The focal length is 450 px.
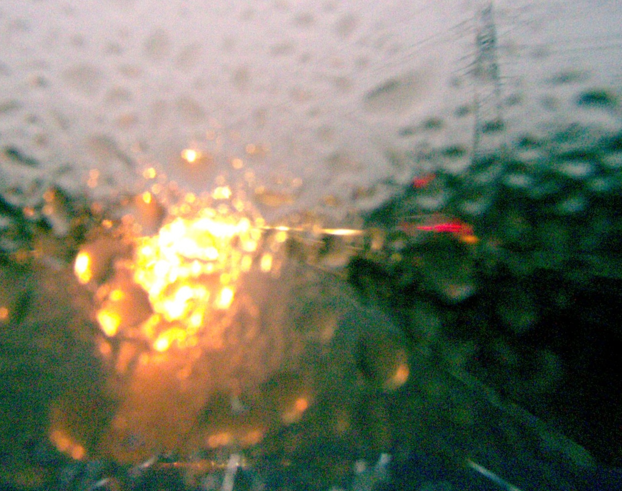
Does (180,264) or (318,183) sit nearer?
(318,183)

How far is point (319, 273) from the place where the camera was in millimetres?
14261

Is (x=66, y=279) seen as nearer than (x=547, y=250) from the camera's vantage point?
No

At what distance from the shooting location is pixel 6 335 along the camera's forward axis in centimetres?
658

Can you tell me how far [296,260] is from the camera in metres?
19.1

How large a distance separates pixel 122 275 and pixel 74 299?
535 centimetres

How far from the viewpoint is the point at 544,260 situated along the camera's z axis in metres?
6.04

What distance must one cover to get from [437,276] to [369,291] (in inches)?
98.0

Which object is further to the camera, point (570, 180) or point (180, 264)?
point (570, 180)

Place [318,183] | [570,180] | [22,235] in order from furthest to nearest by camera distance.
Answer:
[570,180] → [22,235] → [318,183]

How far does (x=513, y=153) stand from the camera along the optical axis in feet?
204

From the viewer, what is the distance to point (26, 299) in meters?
10.2

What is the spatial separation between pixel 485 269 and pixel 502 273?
0.82 ft

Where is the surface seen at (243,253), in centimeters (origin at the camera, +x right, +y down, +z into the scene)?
(-83, 10, 519)

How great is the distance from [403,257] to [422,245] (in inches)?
76.3

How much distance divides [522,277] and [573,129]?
69.6 m

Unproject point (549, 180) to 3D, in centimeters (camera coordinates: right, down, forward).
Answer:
(3016, -863, 6459)

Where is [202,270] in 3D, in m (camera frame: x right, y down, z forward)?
(-4.20, 0.92, 16.36)

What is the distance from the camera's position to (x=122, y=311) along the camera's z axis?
28.4ft

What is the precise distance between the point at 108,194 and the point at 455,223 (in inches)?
1752

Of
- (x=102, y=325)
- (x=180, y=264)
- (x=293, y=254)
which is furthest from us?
(x=293, y=254)

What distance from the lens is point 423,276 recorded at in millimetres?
9088

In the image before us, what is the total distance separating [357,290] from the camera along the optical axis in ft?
35.4
